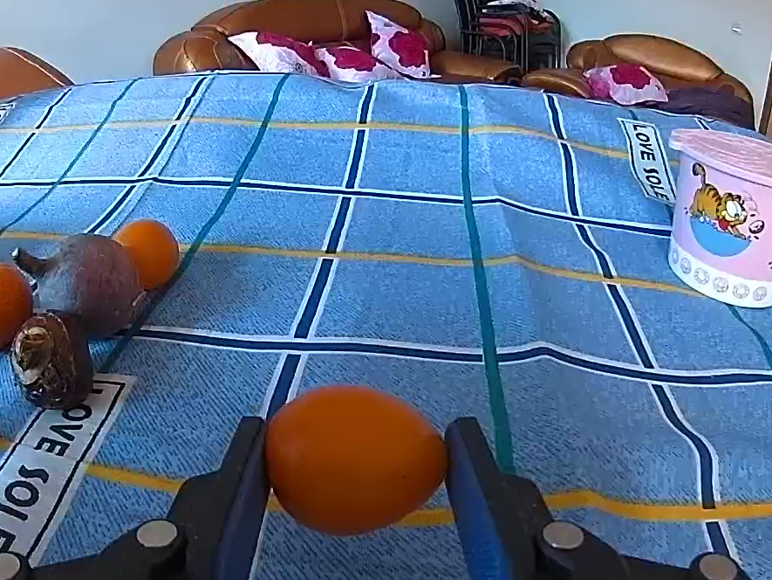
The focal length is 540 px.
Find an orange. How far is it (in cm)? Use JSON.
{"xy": [355, 457], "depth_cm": 10.4}
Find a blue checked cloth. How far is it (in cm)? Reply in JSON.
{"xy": [413, 240], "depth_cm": 29.7}
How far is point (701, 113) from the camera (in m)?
2.581
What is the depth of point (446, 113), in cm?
39.7
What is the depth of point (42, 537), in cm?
13.2
